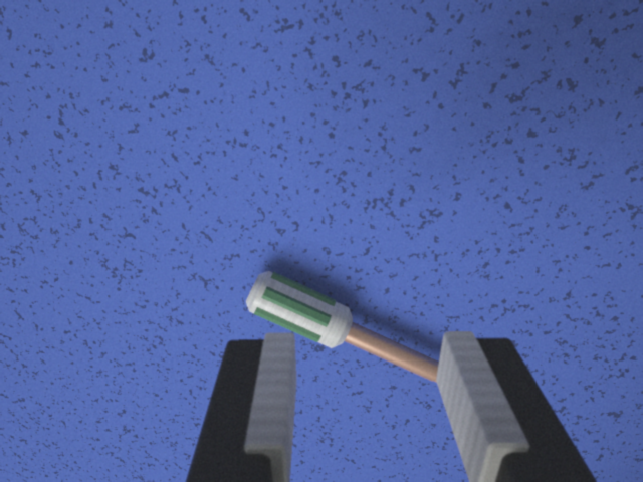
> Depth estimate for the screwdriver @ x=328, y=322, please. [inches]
about 6.5 inches
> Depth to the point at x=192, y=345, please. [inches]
about 7.9 inches
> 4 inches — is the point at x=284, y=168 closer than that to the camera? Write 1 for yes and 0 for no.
0
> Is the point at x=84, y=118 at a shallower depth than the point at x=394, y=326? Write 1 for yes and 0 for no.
1
